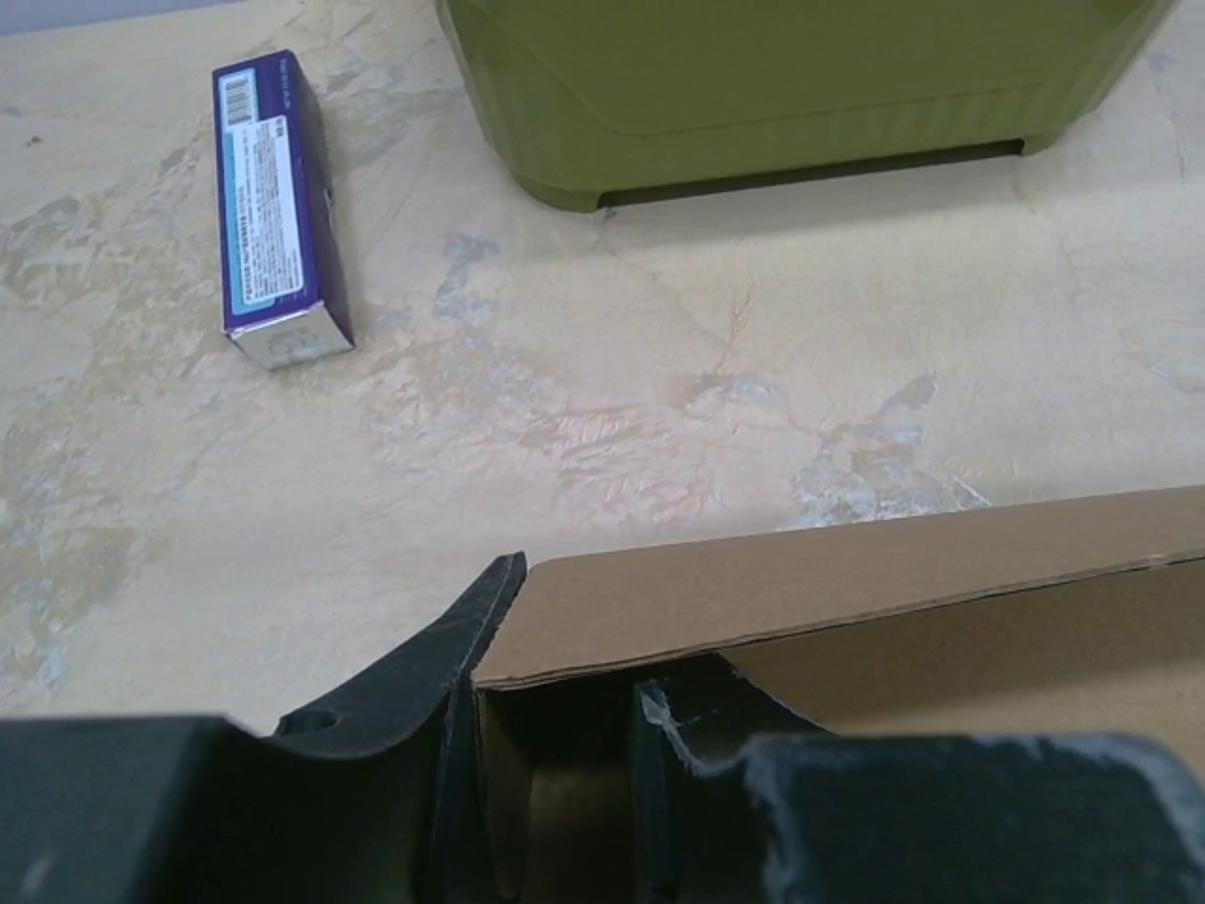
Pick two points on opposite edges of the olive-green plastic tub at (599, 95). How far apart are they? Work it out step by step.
True size ≈ 30.9 cm
Opposite edges: (475, 105), (1094, 105)
Apparent size = 1094 − 475 = 619 px
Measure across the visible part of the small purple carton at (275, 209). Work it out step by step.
True size ≈ 5.5 cm
Opposite edges: (222, 217), (330, 202)
Apparent size = √((330 − 222)² + (217 − 202)²) = 109 px
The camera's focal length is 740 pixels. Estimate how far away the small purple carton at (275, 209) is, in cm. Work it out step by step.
Distance from the camera = focal length × true size / apparent size = 740 × 5.5 / 109 = 37.3 cm
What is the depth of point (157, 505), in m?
0.353
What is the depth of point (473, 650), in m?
0.097
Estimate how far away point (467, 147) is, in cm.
43.2
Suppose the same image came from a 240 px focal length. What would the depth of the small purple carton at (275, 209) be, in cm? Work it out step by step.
Distance from the camera = focal length × true size / apparent size = 240 × 5.5 / 109 = 12.1 cm
